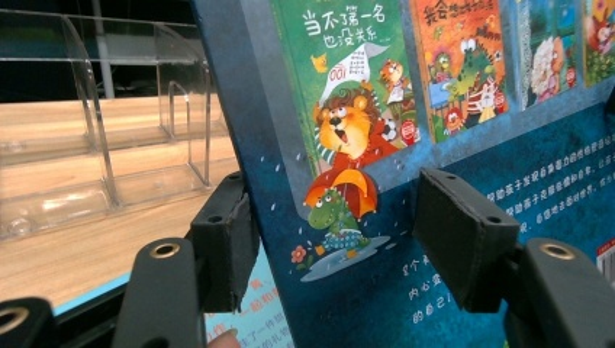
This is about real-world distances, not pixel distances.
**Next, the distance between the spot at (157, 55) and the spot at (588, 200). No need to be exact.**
385 mm

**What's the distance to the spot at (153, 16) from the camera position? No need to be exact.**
1645 mm

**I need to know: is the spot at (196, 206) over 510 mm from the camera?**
nope

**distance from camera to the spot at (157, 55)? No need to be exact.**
340 mm

